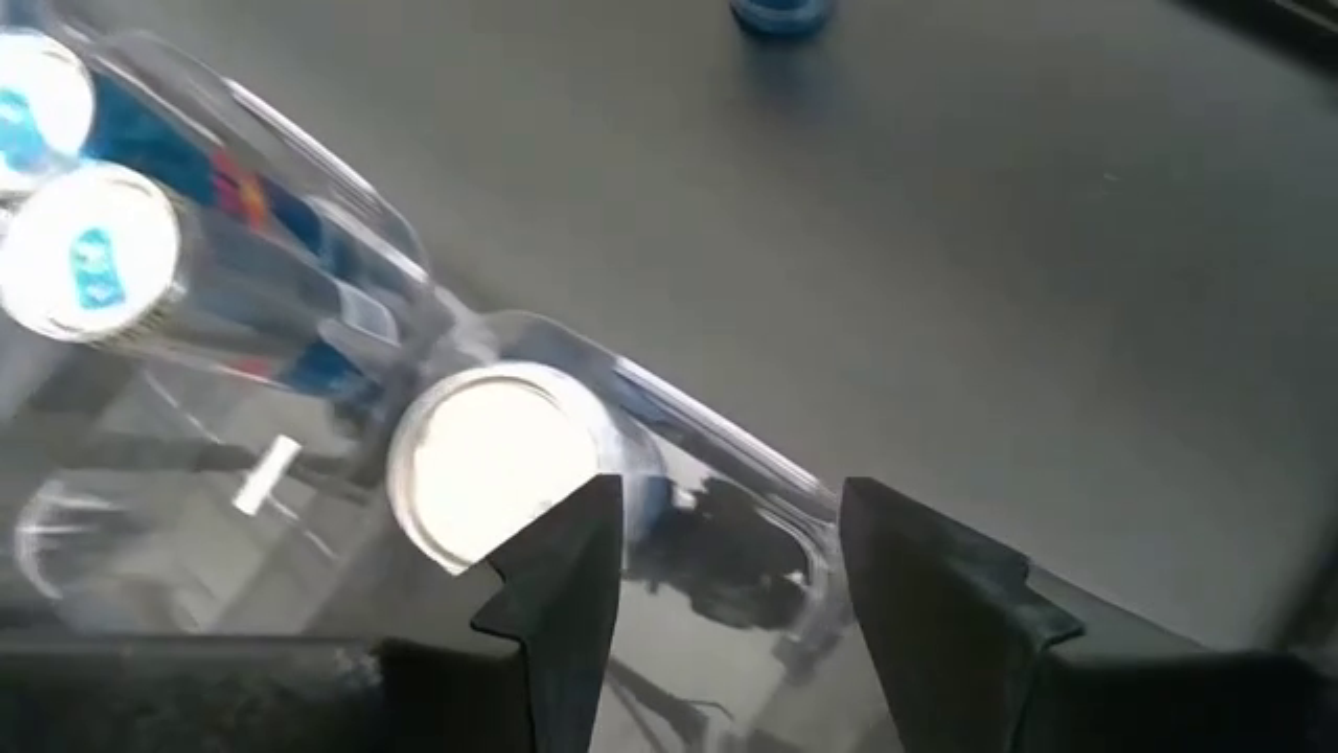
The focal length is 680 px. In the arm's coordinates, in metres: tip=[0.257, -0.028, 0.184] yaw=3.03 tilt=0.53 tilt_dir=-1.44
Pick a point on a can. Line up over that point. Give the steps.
Can: at (136, 275)
Going straight down, the gripper lands at: (756, 491)
Gap right in the picture ≈ -0.171 m
Gap up in the picture ≈ 0.059 m
Picture right, in the arm's axes = (cos(yaw), sin(yaw)) = (cos(3.03), sin(3.03)) = (-0.994, 0.111)
Picture up, in the arm's axes = (-sin(yaw), cos(yaw)) = (-0.111, -0.994)
Move = gap right × picture right + gap up × picture up = -0.171 × (-0.994, 0.111) + 0.059 × (-0.111, -0.994) = (0.163, -0.078) m
New position = tip + move = (0.257, -0.028) + (0.163, -0.078) = (0.420, -0.106) m
Length of the move = √(0.163² + (-0.078)²) = 0.181 m
Lined up already (within 0.02 m)? 0.181 ≥ 0.02, so no
